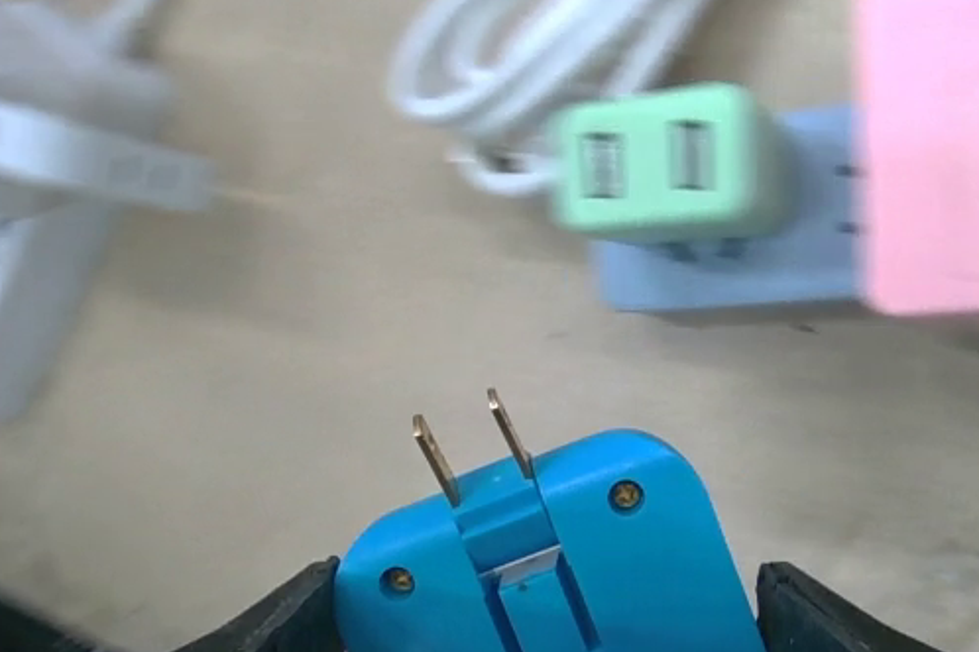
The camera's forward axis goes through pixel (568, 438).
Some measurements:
Relative to the gripper's fingertips, what are the x, y and z of the green plug? Camera axes x right, y down, z forward; units centimetres.
Answer:
(2.2, -7.6, 1.3)
